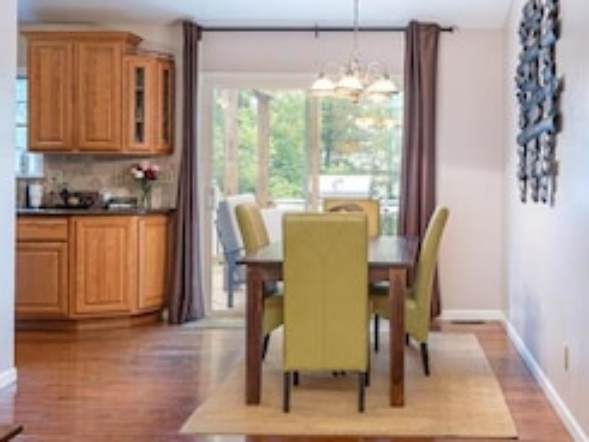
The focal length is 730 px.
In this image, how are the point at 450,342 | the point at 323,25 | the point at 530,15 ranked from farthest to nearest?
the point at 323,25 → the point at 450,342 → the point at 530,15

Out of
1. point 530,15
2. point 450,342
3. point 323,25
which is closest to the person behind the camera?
point 530,15

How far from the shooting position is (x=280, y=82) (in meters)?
6.58

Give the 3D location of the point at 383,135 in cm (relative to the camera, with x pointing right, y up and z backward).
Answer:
(84, 79, -663)

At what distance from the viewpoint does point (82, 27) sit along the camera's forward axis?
257 inches

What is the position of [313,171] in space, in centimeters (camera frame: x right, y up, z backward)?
(21, 46, -674)

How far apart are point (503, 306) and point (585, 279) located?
10.6 ft

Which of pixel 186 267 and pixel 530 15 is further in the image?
pixel 186 267

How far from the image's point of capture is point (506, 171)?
6.06 meters

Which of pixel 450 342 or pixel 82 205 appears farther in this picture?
pixel 82 205

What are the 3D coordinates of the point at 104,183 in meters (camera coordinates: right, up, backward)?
(-1.59, 0.34, -6.81)

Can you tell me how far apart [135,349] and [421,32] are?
3.40 meters

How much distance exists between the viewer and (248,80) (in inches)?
261

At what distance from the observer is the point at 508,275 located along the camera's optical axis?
588cm

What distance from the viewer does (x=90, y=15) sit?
6647mm

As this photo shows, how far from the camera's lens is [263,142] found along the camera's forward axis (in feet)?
22.2

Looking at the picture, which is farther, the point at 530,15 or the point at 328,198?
the point at 328,198

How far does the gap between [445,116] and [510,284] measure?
1.60 meters

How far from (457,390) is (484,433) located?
736mm

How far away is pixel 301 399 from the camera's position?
393 centimetres

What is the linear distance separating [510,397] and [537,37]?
6.98 ft

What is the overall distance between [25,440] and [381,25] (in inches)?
171

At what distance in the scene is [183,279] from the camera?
6486 mm
